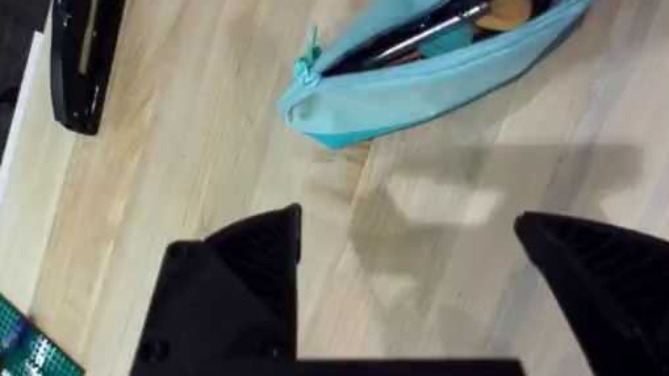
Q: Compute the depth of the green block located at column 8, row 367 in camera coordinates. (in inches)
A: About 21.2 in from the camera.
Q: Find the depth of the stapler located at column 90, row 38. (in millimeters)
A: It's roughly 479 mm from the lens.
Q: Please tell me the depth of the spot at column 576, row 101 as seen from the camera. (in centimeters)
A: It's about 36.7 cm away.
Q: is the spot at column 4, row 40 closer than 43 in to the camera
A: No.
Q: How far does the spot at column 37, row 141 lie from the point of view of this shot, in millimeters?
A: 531 mm from the camera.
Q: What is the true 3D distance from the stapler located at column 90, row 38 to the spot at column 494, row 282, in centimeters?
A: 44.9 cm
